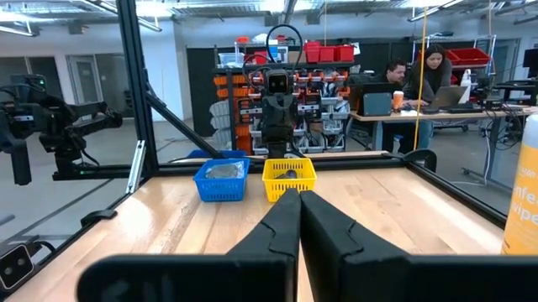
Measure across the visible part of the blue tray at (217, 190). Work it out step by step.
True span ≈ 10.7 cm
Opposite edges: (194, 179), (245, 179)
Span in the image = 245 − 194 = 51 px
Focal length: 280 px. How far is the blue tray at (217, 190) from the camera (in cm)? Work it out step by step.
Depth = focal length × true span / span in the image = 280 × 10.7 / 51 = 58.7 cm
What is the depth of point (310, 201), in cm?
9.2
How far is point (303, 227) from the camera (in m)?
0.090
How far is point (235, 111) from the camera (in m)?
2.362
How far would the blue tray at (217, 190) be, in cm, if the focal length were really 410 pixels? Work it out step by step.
Depth = focal length × true span / span in the image = 410 × 10.7 / 51 = 86.0 cm
